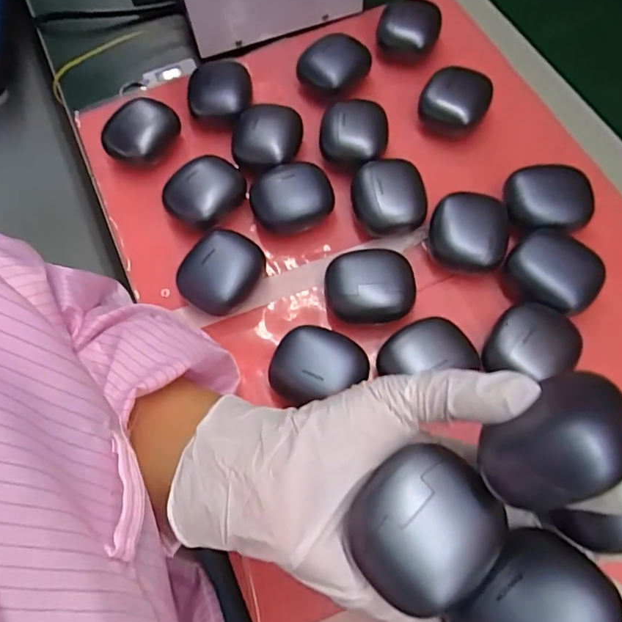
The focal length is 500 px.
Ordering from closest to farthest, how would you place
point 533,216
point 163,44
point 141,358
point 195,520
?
point 195,520 → point 141,358 → point 533,216 → point 163,44

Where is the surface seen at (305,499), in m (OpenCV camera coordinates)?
(-0.002, 0.072, 0.190)

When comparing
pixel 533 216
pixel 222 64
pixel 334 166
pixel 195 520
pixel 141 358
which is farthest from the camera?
pixel 222 64

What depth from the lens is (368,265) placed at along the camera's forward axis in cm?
32.0

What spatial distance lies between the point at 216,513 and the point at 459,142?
31.5 cm

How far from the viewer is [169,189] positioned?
1.166 feet

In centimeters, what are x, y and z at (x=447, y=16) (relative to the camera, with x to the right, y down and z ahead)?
(12.0, -25.9, 44.2)

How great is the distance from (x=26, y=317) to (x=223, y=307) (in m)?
0.163

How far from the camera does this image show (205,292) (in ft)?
1.058

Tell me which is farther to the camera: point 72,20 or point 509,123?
point 72,20

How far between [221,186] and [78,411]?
0.219 meters

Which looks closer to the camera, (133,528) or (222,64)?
(133,528)

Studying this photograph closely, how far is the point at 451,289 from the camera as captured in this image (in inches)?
13.53

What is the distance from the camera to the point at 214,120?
39.8 centimetres

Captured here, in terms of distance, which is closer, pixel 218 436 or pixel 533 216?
pixel 218 436

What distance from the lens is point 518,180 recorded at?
1.126ft

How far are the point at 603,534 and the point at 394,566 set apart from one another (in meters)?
0.078

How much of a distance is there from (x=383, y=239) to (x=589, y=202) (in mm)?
138

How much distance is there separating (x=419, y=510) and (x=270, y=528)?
0.187ft

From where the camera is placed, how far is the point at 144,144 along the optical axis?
37.7 centimetres

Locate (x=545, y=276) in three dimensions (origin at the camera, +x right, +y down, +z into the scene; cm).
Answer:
(14.6, -2.1, 31.2)

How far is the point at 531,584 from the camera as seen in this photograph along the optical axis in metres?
0.177

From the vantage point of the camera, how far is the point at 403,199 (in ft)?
1.138
